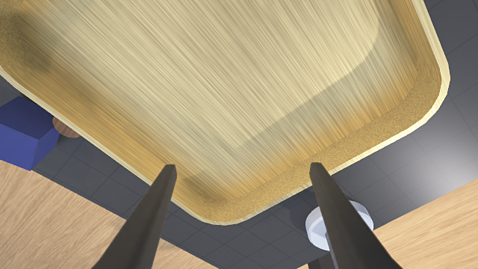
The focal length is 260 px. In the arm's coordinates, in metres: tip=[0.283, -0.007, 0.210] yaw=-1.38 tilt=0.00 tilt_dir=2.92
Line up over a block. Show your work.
Block: pixel (25, 133)
Going straight down, the gripper lands at: (241, 64)
Offset right in the image: about -0.204 m
Offset up in the image: about -0.050 m
Image right, in the arm's axes = (cos(yaw), sin(yaw)) = (cos(-1.38), sin(-1.38)) = (0.190, -0.982)
Image up, in the arm's axes = (-sin(yaw), cos(yaw)) = (0.982, 0.190)
Move = offset right * image right + offset up * image up = -0.204 * (0.190, -0.982) + (-0.050) * (0.982, 0.190) = (-0.088, 0.191) m
Goal = tip + move = (0.283, -0.007) + (-0.088, 0.191) = (0.195, 0.184) m
Distance to move = sqrt((-0.088)^2 + 0.191^2) = 0.210 m
Lined up before the move (within 0.02 m)? 0.210 >= 0.02, so no
